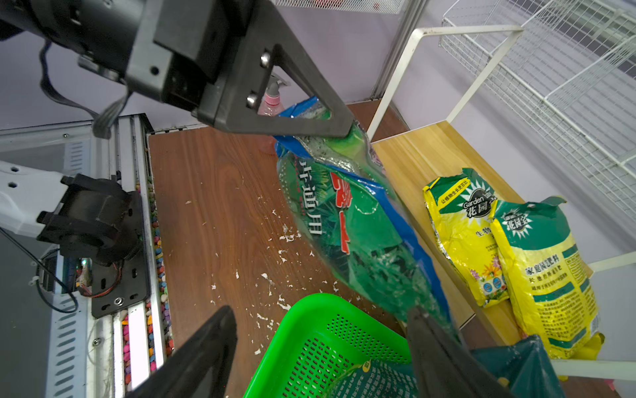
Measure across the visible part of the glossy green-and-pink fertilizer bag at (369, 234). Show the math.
Physical span ≈ 6.5 cm
Endpoints: (321, 259), (404, 217)
Span in the image = √((404 - 321)² + (259 - 217)²) = 93 px
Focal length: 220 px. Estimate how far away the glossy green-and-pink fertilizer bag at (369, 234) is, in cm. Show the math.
Distance = focal length · physical span / span in the image = 220 · 6.5 / 93 = 15.4 cm
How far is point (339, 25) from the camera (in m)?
0.55
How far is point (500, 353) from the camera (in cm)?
16.2
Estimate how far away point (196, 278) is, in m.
0.39
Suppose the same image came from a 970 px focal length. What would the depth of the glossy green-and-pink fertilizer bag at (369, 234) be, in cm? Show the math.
Distance = focal length · physical span / span in the image = 970 · 6.5 / 93 = 67.8 cm
